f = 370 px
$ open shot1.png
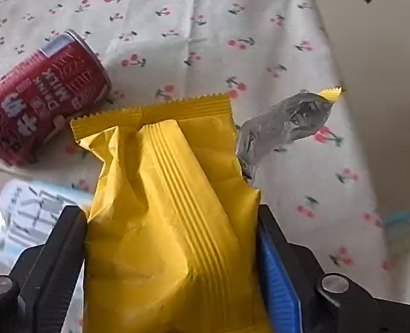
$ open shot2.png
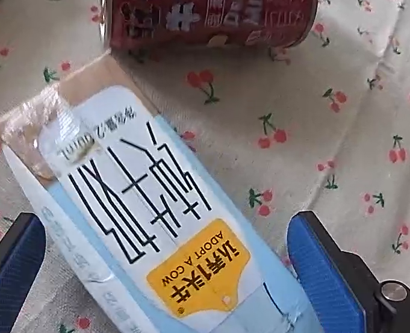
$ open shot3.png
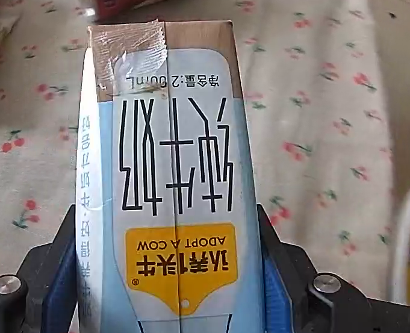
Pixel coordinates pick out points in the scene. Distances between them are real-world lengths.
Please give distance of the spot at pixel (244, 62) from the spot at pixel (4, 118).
~6.3 in.
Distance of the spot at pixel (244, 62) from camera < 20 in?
Yep.
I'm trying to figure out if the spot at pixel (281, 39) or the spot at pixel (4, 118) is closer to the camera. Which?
The spot at pixel (4, 118).
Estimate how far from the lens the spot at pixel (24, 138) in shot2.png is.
~3.9 in.
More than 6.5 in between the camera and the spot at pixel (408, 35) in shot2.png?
Yep.
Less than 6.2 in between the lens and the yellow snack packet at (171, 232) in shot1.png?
Yep.
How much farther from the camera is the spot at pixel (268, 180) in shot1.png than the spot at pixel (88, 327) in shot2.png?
3.4 in.
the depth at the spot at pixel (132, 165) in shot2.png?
~4.1 in.
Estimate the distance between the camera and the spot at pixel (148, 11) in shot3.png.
~9.8 in.
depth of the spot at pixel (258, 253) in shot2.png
~4.1 in.
